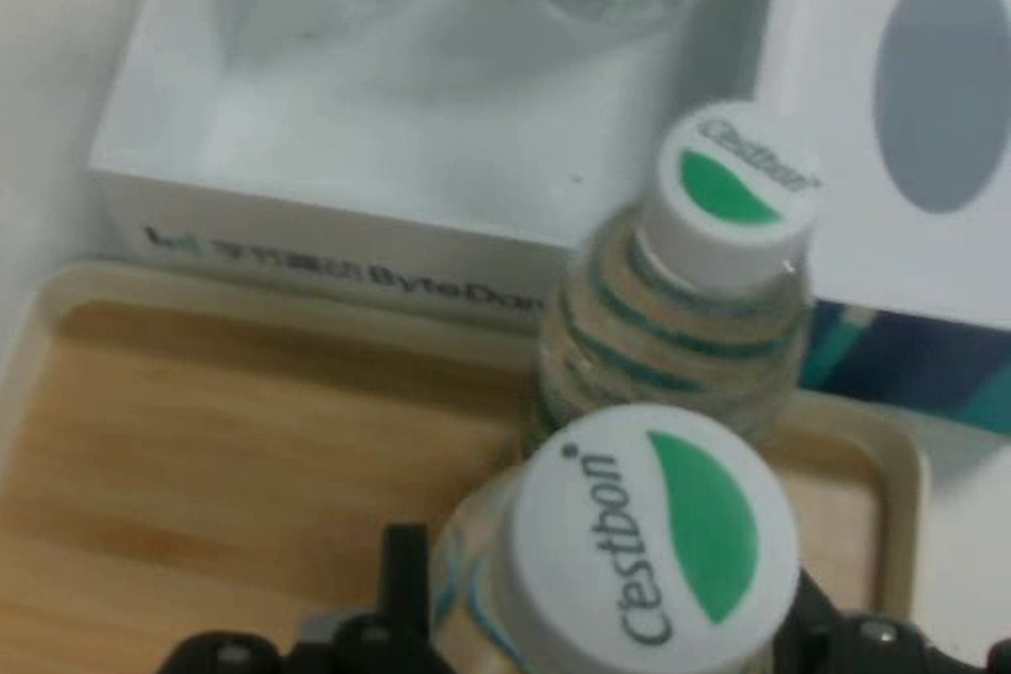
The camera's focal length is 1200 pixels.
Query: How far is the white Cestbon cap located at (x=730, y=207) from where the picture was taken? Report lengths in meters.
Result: 0.217
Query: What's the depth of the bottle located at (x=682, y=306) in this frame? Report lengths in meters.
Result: 0.245
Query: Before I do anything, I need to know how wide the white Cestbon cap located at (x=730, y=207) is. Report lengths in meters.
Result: 0.029
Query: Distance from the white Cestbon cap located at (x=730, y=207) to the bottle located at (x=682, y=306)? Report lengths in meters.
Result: 0.032
